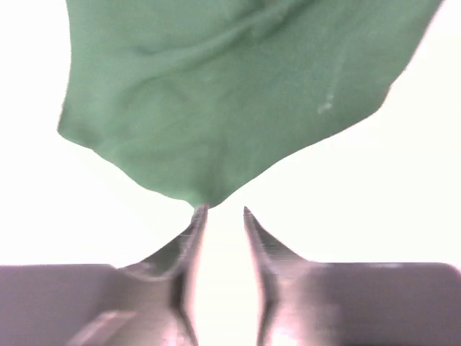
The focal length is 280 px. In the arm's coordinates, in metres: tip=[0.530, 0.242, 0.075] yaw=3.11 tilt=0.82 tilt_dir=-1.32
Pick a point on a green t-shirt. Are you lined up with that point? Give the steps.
Green t-shirt: at (192, 94)
Spot straight below the gripper: (249, 195)
Error right in the picture ≈ -0.039 m
Error up in the picture ≈ 0.074 m
Picture right, in the arm's axes = (cos(yaw), sin(yaw)) = (cos(3.11), sin(3.11)) = (-1.000, 0.032)
Picture up, in the arm's axes = (-sin(yaw), cos(yaw)) = (-0.032, -1.000)
Move = error right × picture right + error up × picture up = -0.039 × (-1.000, 0.032) + 0.074 × (-0.032, -1.000) = (0.037, -0.075) m
New position = tip + move = (0.530, 0.242) + (0.037, -0.075) = (0.567, 0.167) m
Distance to move = √(0.037² + (-0.075)²) = 0.084 m
Lined up (within 0.02 m)? 0.084 ≥ 0.02, so no
